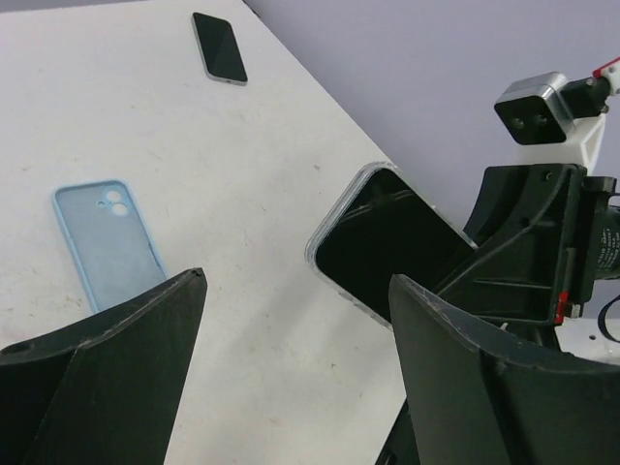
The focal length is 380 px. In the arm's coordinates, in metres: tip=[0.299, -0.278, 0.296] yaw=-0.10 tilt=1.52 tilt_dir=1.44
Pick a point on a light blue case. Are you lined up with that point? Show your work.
Light blue case: at (119, 265)
Where the gripper would land if lowered straight down: (152, 406)
Gap right in the image ≈ -0.064 m
Gap up in the image ≈ 0.126 m
Image right, in the arm's axes = (cos(yaw), sin(yaw)) = (cos(-0.10), sin(-0.10)) = (0.995, -0.100)
Image up, in the arm's axes = (-sin(yaw), cos(yaw)) = (0.100, 0.995)
Move = gap right × image right + gap up × image up = -0.064 × (0.995, -0.100) + 0.126 × (0.100, 0.995) = (-0.051, 0.132) m
Goal = tip + move = (0.299, -0.278) + (-0.051, 0.132) = (0.248, -0.146) m
Length of the move = √((-0.051)² + 0.132²) = 0.142 m
Lined up (within 0.02 m)? 0.142 ≥ 0.02, so no
